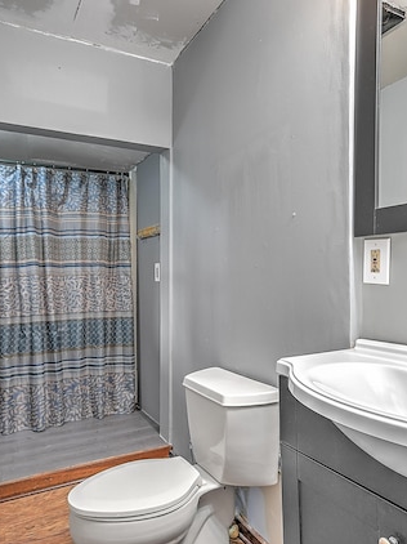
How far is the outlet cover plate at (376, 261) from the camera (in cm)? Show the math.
Opposite edges: (377, 237), (375, 284)
Real span ≈ 14.0 cm
Apparent span = √((377 - 375)² + (284 - 237)²) = 47 px
Focal length ≈ 400 px
Depth = focal length · real span / apparent span = 400 · 14.0 / 47 = 119.1 cm
